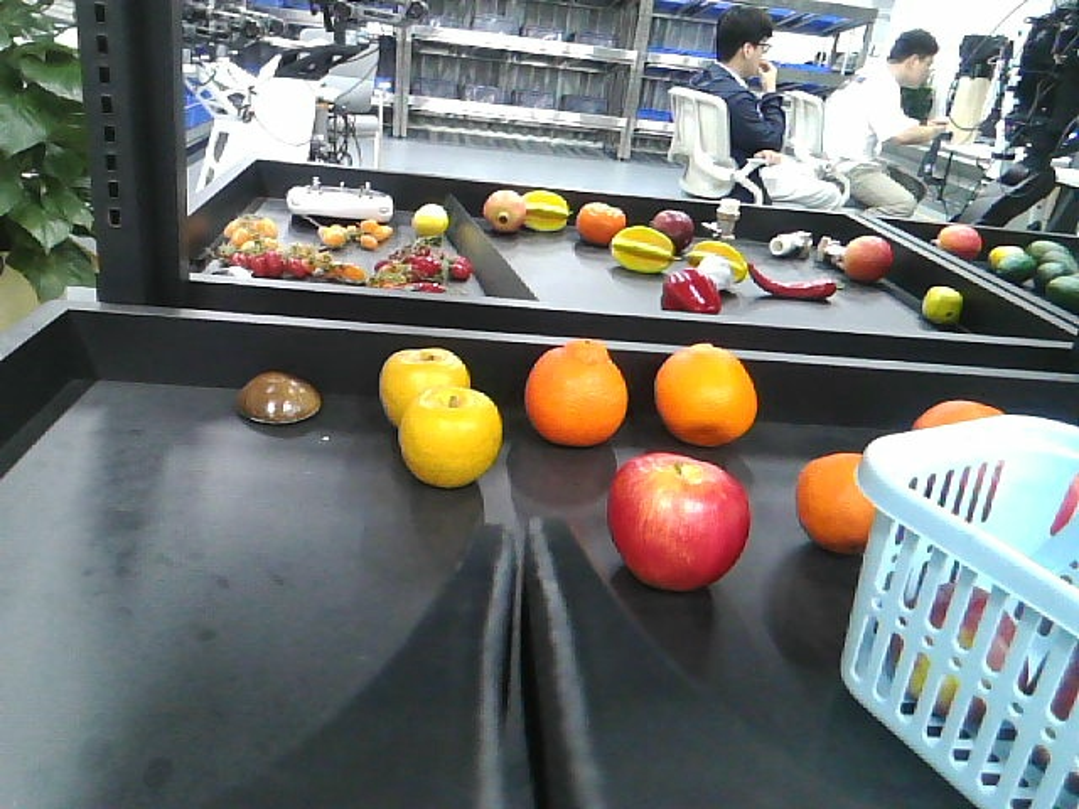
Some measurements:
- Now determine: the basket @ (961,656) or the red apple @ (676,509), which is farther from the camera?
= red apple
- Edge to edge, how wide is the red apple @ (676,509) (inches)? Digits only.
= 3.7
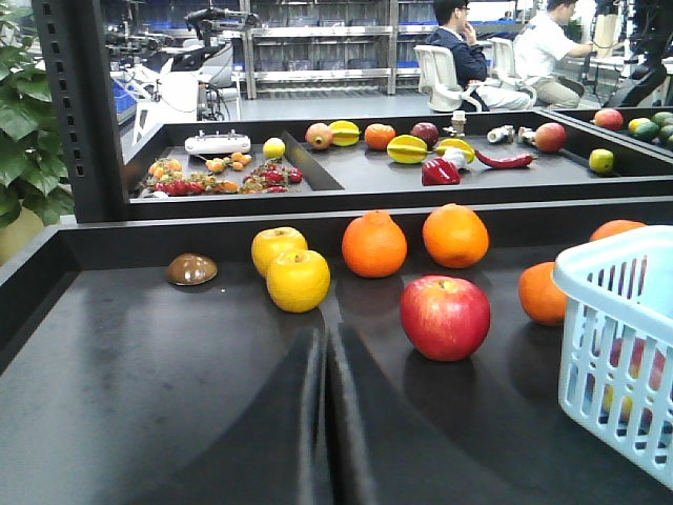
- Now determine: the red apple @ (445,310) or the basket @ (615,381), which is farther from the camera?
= red apple
